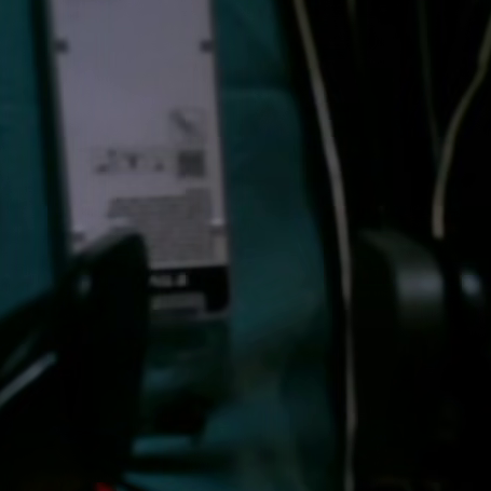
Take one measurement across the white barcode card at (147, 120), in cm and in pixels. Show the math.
Physical size ~ 4.6 cm
Endpoints: (59, 127), (218, 116)
Size in the image = sqrt((218 - 59)**2 + (127 - 116)**2) = 159 px
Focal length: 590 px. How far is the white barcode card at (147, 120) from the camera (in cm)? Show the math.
Distance from the camera = focal length * physical size / size in the image = 590 * 4.6 / 159 = 17.1 cm
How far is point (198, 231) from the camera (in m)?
0.175
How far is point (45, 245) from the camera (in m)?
0.178
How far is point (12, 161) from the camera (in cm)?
17.5
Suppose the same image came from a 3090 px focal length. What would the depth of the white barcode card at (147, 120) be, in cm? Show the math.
Distance from the camera = focal length * physical size / size in the image = 3090 * 4.6 / 159 = 89.4 cm
